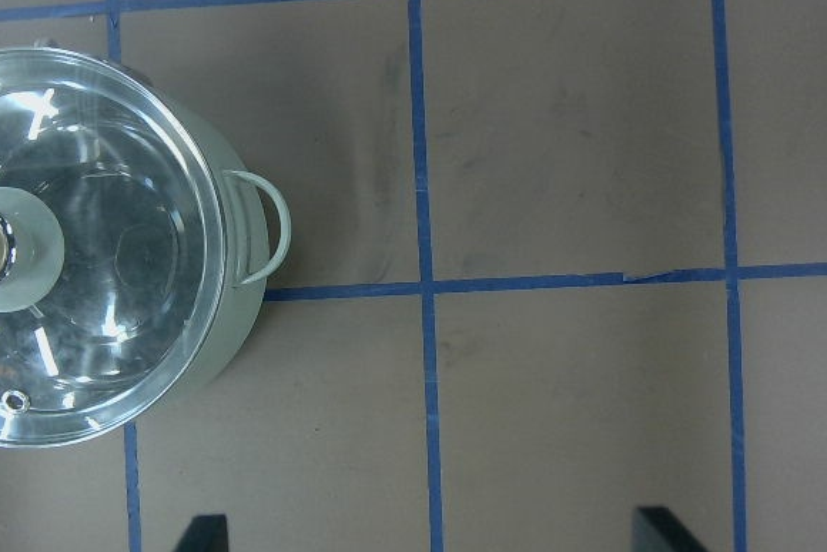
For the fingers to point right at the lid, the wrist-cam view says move up.
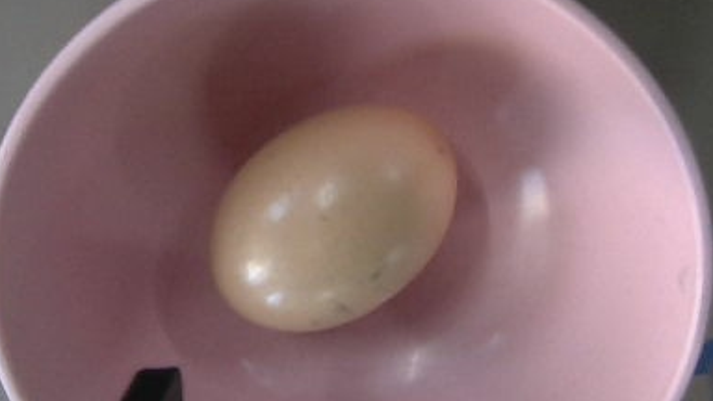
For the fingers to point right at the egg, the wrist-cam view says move up.
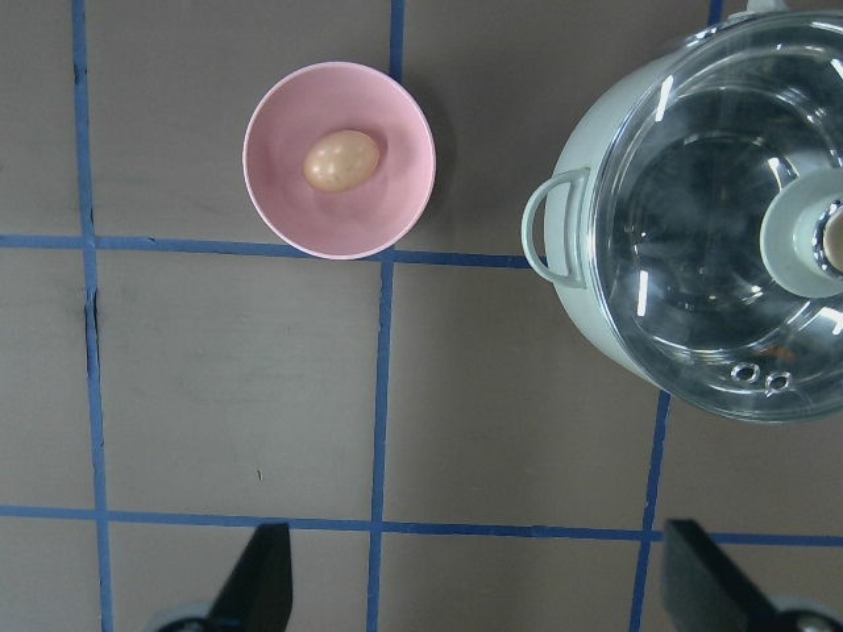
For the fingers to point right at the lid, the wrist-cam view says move up.
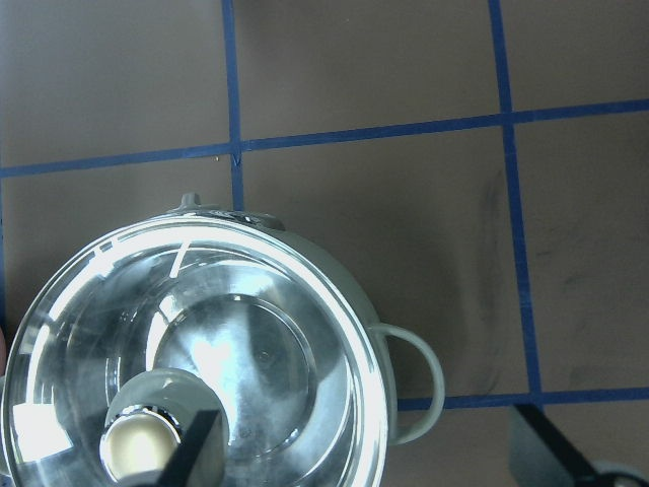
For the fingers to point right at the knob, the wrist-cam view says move down.
